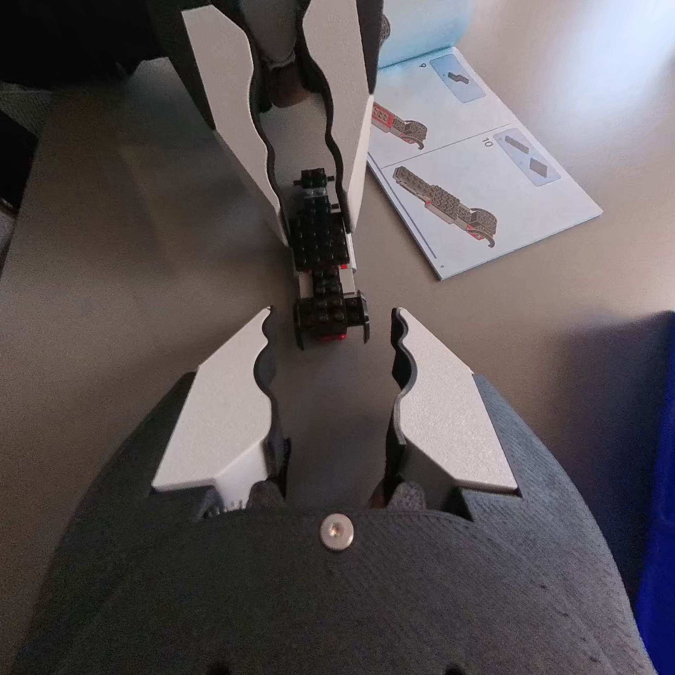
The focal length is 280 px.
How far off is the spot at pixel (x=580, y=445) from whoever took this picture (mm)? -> 147
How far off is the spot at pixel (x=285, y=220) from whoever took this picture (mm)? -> 160
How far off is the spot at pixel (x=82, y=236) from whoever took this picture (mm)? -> 191
